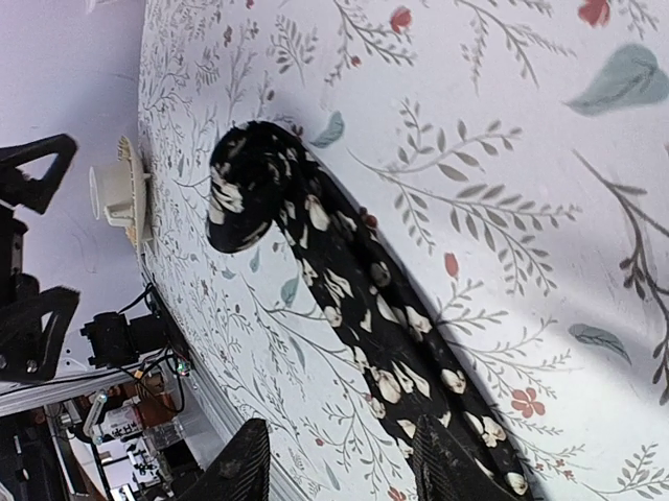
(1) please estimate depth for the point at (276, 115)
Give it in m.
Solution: 0.204
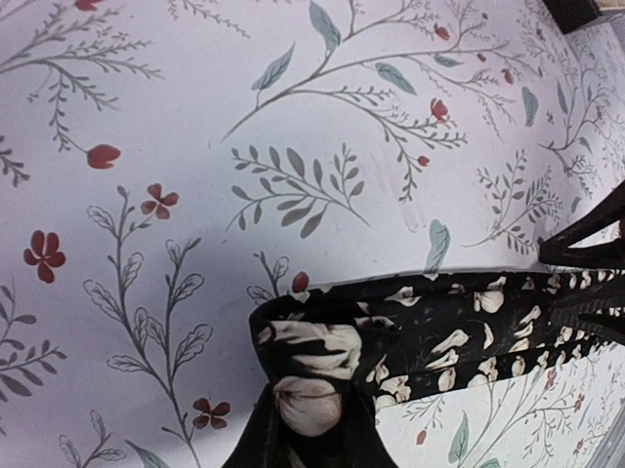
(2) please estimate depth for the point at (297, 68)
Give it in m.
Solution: 0.122
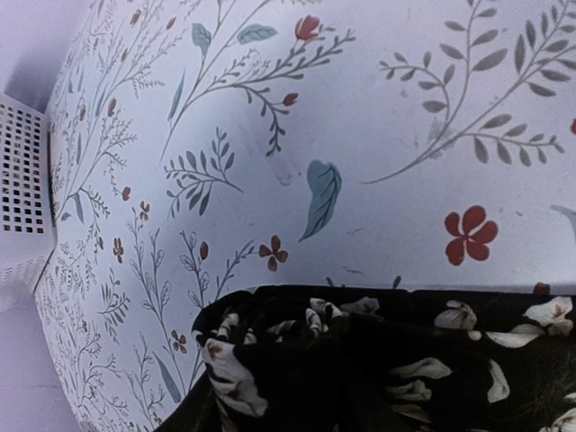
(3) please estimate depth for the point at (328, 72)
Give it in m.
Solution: 0.100
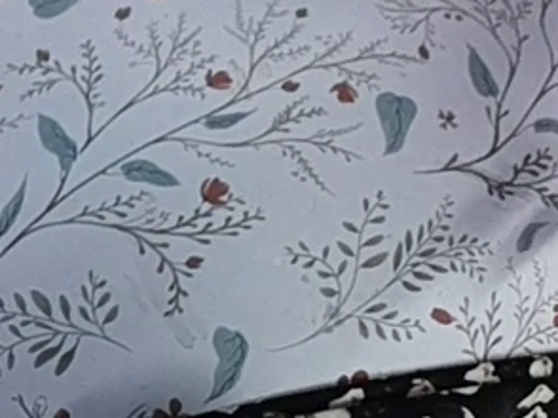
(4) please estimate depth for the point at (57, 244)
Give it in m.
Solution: 0.230
